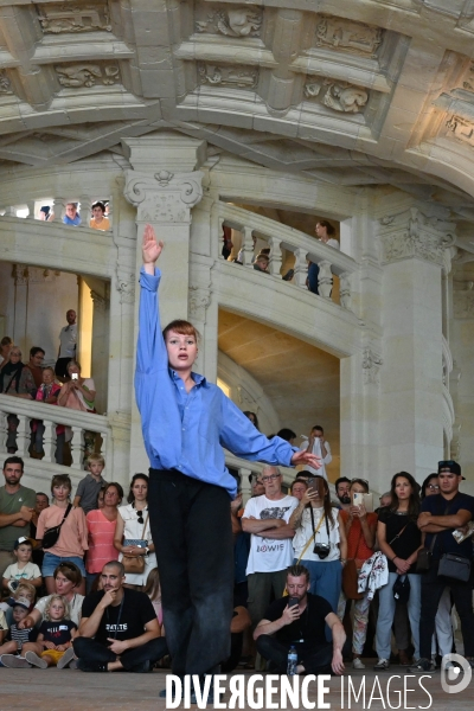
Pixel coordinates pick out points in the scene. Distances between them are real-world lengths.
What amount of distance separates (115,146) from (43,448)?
159 inches

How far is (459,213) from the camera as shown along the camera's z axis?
662 inches

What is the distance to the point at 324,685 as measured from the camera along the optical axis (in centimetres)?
712

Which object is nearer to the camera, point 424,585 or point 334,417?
point 424,585

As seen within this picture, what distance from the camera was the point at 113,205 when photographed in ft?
52.3

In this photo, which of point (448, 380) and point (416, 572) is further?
point (448, 380)

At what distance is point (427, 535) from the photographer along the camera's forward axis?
988 cm

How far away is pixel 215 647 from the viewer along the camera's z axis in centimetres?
573

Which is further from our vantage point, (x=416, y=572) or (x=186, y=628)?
(x=416, y=572)

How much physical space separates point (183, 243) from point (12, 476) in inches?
178

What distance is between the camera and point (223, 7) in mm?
13641

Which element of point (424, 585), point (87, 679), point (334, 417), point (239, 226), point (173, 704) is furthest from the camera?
point (334, 417)

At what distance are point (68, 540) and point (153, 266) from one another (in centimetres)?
561

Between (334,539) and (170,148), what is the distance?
273 inches

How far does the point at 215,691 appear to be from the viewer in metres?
5.64

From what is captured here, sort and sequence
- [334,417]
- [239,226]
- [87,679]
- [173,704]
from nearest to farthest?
[173,704], [87,679], [239,226], [334,417]

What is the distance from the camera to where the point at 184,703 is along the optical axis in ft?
18.3

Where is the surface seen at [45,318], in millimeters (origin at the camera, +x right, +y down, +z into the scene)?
(-3079, -601, 20000)

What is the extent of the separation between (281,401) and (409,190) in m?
4.55

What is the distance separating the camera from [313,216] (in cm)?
1903

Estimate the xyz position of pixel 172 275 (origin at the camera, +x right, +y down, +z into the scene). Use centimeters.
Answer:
(-79, -98, 1523)

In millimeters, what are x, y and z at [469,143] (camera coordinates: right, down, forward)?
(2646, -2404, 14125)

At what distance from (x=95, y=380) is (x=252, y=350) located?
242 centimetres
